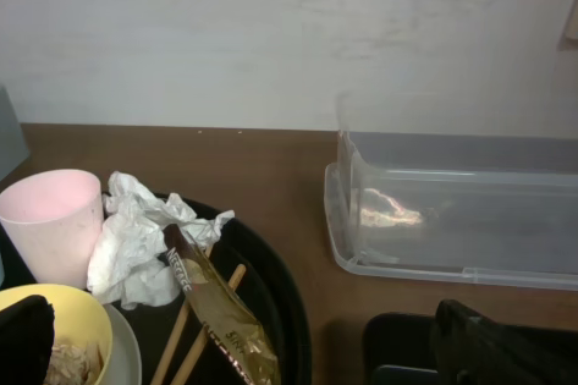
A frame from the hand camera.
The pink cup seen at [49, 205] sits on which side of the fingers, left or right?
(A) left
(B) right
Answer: (A) left
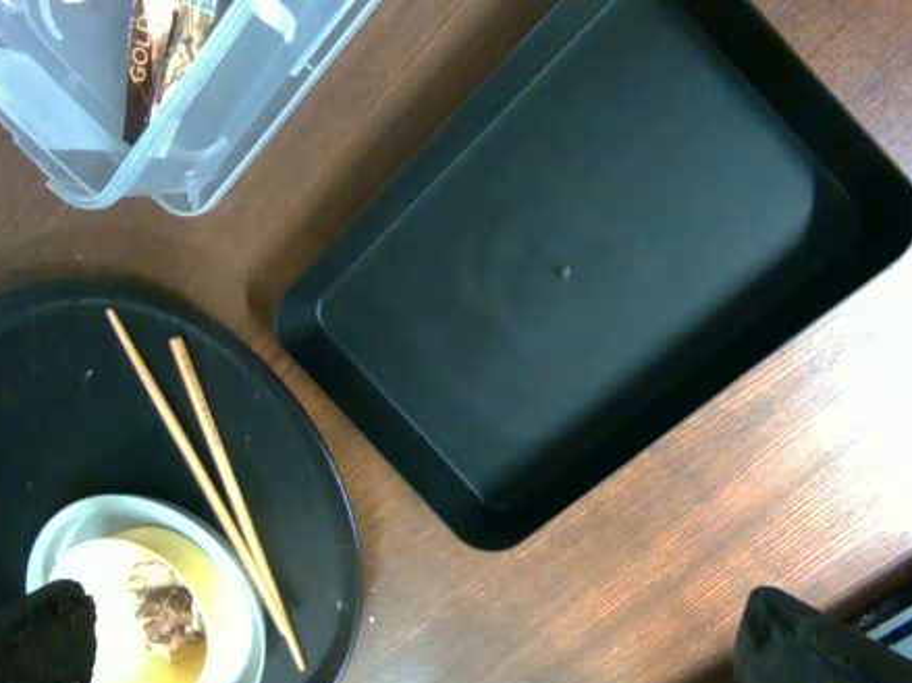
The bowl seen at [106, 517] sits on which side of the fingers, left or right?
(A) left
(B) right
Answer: (A) left
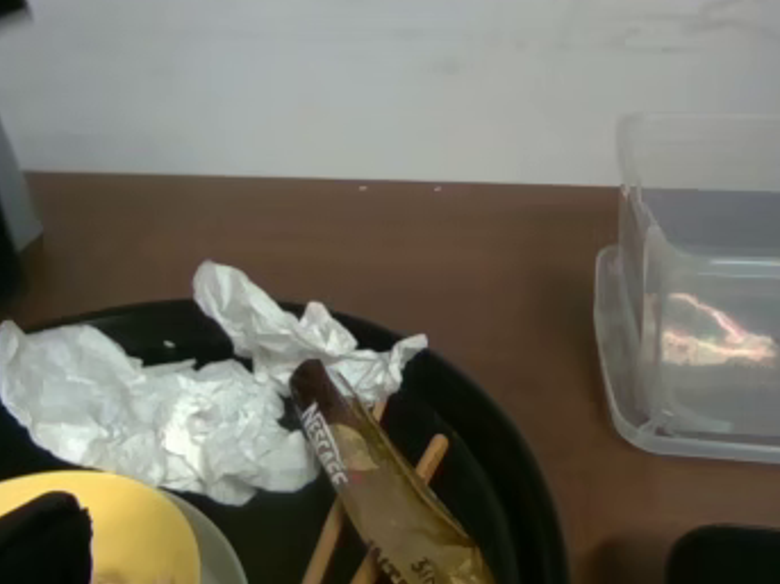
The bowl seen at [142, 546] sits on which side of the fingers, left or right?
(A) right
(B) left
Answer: (B) left
